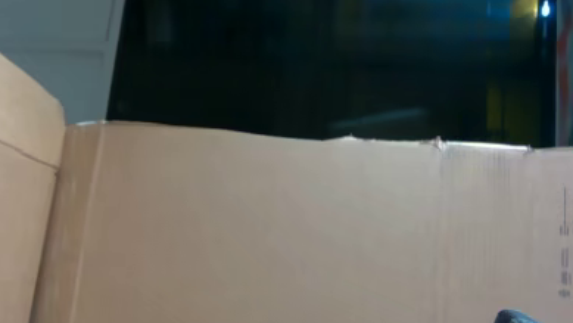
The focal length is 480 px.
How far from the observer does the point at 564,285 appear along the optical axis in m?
0.824

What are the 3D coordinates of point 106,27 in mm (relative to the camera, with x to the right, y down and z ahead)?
(-1112, -829, 2853)

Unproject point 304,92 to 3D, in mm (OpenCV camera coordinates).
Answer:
(91, -392, 2760)

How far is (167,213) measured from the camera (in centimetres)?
91.9

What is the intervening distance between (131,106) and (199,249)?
2096 millimetres

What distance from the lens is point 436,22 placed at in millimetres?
2808

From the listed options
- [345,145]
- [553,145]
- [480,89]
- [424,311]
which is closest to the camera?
[424,311]

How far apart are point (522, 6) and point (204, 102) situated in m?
1.835

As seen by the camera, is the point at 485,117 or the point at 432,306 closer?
the point at 432,306

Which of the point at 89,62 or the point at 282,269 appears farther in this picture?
the point at 89,62

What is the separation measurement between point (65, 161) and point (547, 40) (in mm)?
2609

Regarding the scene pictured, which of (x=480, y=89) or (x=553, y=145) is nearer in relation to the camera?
(x=553, y=145)

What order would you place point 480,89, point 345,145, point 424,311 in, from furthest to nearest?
point 480,89 → point 345,145 → point 424,311

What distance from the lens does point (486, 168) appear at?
34.28 inches

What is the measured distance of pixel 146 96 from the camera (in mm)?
2795

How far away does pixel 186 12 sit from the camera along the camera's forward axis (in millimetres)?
2901

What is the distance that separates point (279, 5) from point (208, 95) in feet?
2.261

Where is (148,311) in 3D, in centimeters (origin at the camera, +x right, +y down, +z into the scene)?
(-26.5, 28.8, 88.7)

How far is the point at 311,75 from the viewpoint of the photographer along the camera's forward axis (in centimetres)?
277.9

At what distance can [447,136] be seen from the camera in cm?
267.2

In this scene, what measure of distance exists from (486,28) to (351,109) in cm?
86.3

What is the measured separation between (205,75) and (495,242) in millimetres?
2224

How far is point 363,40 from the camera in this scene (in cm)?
281.1
